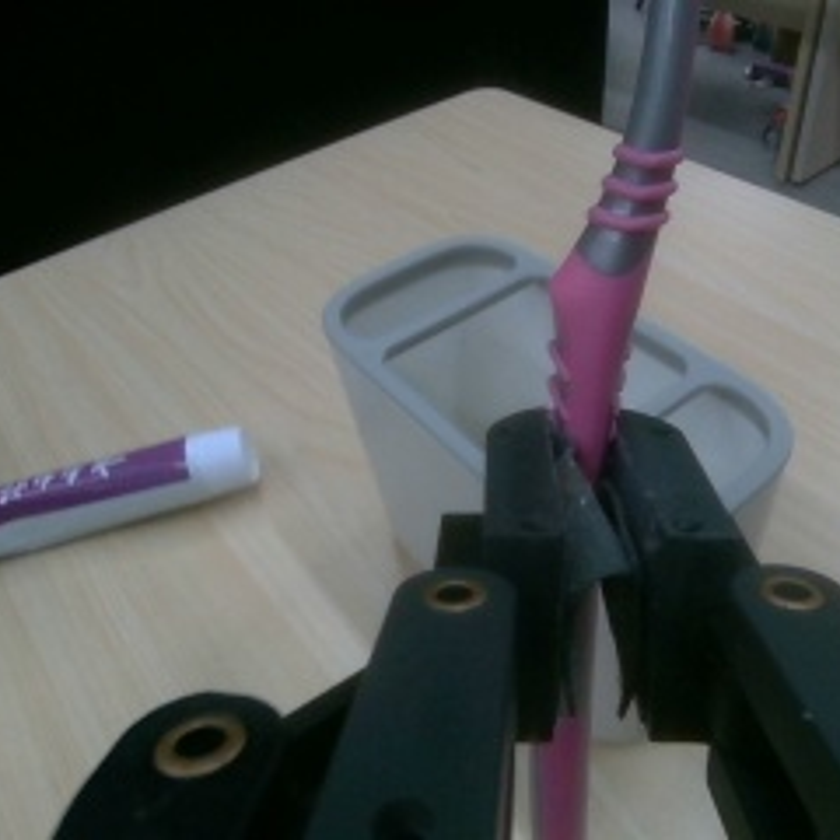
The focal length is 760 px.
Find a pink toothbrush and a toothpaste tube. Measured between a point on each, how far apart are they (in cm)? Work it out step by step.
Pink toothbrush: pixel (596, 285), depth ≈ 8.6 cm
Toothpaste tube: pixel (68, 502), depth ≈ 32.4 cm
Gap across the image ≈ 20.4 cm
Depth gap = 32.4 − 8.6 = 23.8 cm
Straight-line distance = √(gap across the image² + depth gap²) = √(20.4² + 23.8²) = 31.3 cm
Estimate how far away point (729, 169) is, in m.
1.842
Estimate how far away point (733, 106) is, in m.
2.093
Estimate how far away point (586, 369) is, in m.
0.090
